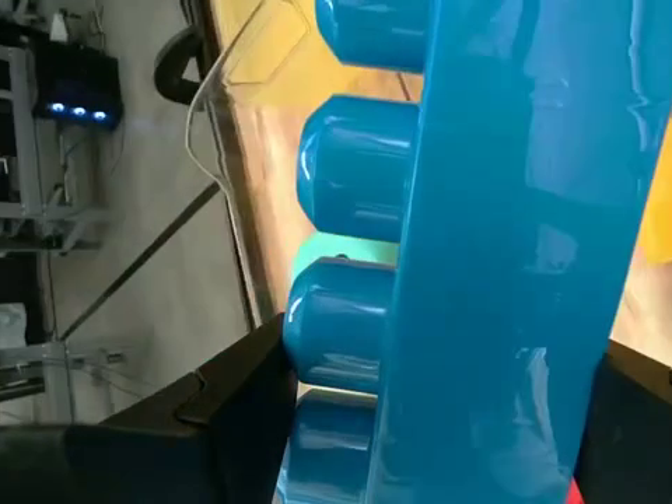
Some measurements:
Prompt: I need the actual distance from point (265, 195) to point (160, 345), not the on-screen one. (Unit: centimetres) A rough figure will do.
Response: 263 centimetres

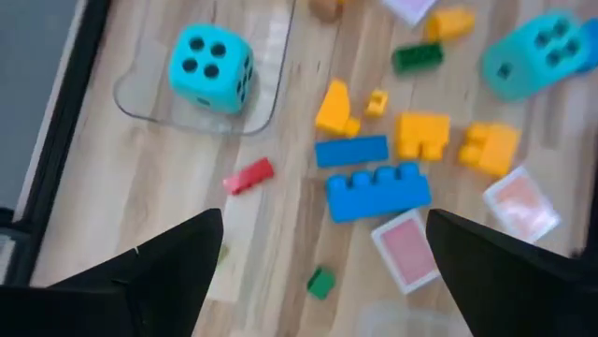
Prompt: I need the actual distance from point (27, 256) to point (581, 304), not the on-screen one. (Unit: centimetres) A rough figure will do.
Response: 52 centimetres

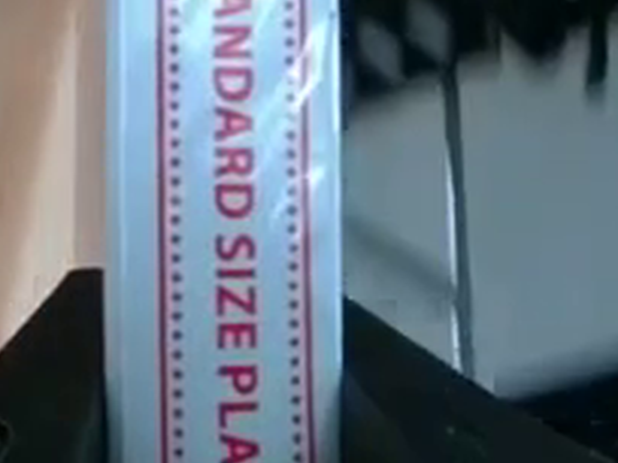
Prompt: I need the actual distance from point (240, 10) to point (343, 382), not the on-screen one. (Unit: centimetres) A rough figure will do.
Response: 3 centimetres

